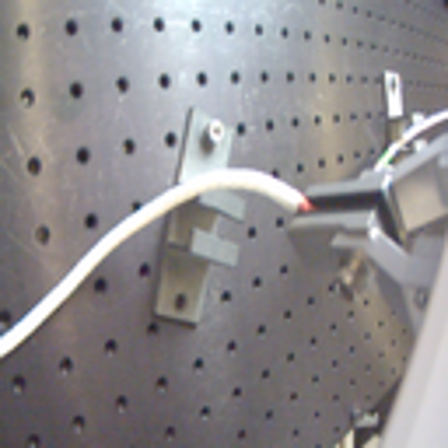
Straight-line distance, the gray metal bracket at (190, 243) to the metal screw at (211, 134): 5.2 centimetres.
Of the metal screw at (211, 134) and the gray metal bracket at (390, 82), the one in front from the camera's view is the metal screw.
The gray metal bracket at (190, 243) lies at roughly 17.1 centimetres from the camera.
